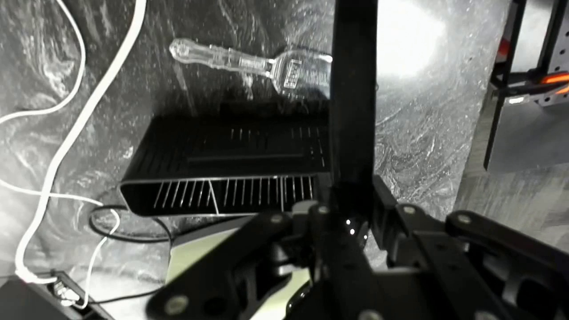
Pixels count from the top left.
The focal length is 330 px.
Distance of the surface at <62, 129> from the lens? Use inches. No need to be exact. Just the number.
16
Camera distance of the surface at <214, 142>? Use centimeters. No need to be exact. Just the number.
37
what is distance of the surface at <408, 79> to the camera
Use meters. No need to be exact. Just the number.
0.38
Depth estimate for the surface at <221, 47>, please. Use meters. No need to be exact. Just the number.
0.35
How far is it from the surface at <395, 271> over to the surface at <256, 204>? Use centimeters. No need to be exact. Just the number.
28
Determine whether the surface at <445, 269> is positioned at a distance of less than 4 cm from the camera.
no
